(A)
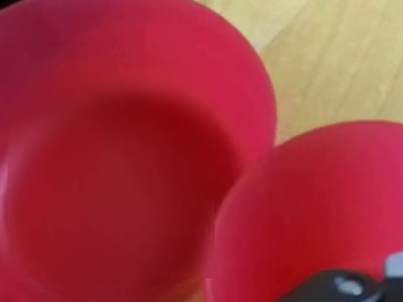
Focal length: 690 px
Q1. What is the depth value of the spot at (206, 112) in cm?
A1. 27.3

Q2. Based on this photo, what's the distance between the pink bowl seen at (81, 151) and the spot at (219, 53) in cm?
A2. 6.7

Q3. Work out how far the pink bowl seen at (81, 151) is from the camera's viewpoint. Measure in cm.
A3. 27.9

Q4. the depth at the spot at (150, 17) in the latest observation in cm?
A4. 26.0

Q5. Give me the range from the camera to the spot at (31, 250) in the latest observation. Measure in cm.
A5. 26.2

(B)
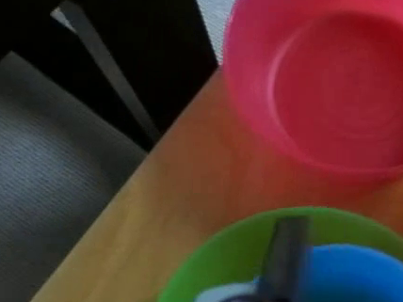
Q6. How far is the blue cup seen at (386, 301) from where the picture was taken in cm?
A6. 22.0

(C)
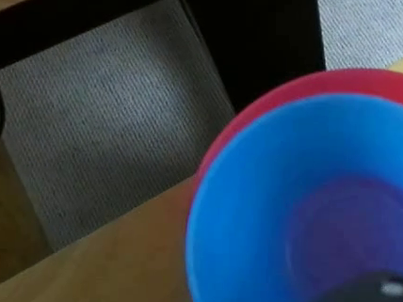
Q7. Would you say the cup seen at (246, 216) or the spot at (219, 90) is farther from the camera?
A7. spot at (219, 90)

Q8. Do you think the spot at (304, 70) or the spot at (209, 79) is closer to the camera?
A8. spot at (304, 70)

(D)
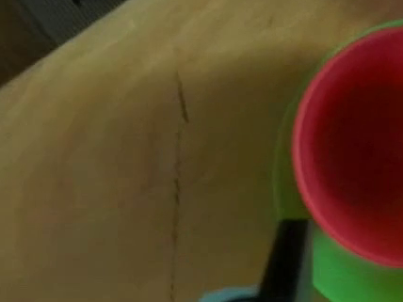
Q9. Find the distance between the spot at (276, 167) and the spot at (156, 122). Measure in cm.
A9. 5.3

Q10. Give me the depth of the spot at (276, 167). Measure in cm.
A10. 29.3

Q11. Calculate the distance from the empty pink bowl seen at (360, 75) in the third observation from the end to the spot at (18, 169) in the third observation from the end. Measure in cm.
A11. 96.9

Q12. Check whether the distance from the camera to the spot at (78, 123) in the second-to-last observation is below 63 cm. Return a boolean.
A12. False

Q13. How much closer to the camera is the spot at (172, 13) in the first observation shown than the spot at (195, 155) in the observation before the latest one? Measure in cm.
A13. 90.4

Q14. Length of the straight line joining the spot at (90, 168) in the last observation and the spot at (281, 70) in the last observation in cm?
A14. 8.9

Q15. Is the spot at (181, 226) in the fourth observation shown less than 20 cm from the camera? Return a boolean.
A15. False

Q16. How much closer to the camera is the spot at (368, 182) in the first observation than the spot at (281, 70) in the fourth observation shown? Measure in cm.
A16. 13.0

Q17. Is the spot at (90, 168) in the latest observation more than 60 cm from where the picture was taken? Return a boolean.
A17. False

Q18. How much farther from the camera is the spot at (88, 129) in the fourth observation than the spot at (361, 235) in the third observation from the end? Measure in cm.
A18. 4.0

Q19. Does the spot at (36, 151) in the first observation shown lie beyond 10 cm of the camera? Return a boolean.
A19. True

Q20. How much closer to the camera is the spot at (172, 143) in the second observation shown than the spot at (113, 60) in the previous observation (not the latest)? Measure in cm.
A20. 91.7

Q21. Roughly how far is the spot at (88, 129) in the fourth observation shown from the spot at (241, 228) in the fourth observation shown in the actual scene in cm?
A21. 7.5

